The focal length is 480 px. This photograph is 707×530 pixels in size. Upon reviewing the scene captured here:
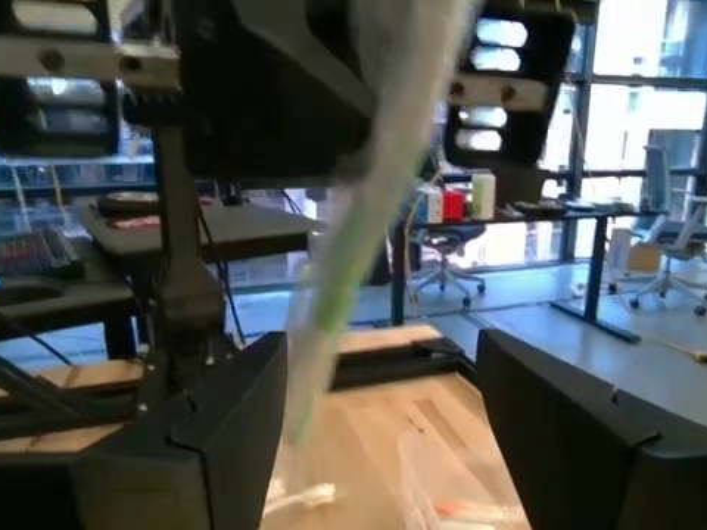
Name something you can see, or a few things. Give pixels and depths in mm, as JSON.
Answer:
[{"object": "wrapped toothbrush", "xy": [358, 237], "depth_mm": 102}]

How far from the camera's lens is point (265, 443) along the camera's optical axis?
84 mm

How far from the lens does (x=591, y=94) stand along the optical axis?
425.3cm

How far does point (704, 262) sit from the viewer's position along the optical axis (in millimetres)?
4558

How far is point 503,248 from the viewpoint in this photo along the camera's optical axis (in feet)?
13.771

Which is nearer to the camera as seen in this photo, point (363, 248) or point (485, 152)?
point (363, 248)

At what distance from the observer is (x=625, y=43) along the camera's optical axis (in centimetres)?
425.0

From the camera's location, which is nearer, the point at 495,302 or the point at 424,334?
the point at 424,334

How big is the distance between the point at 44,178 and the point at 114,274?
2.740 meters

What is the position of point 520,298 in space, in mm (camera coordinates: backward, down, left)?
(-3713, 257, -1296)

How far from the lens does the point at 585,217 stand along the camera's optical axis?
2723 mm

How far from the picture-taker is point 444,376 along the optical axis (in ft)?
2.216

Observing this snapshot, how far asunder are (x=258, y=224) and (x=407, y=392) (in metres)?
0.639

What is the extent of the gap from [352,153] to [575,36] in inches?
4.68

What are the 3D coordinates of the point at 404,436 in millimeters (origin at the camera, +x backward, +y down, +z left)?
(-538, 194, -57)

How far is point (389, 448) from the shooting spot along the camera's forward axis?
517 mm

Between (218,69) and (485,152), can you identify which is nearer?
(218,69)

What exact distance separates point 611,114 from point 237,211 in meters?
4.243
